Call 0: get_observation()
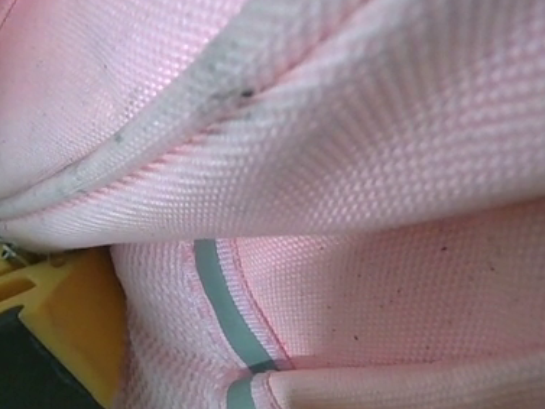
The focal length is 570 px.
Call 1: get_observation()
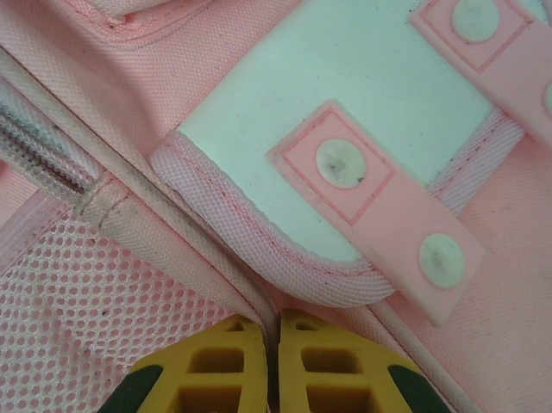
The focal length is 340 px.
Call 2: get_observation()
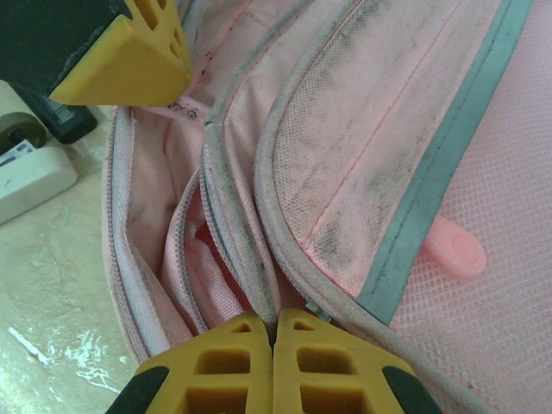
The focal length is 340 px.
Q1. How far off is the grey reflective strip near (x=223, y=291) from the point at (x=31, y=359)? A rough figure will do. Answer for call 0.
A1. Approximately 5 cm.

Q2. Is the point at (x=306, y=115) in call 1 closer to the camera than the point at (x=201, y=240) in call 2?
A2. Yes.

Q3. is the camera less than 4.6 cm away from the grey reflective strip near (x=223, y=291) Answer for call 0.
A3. No.

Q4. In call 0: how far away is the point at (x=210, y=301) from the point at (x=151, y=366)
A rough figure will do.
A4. Approximately 3 cm.

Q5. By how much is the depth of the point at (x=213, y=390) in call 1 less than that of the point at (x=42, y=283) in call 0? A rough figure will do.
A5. 7 cm.

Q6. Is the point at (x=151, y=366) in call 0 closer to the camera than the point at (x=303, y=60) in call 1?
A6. No.

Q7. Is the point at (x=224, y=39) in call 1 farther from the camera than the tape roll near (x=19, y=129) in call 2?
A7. No.

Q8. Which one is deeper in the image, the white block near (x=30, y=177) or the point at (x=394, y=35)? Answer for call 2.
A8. The white block near (x=30, y=177).

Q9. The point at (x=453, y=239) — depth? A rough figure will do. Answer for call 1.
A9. Approximately 8 cm.

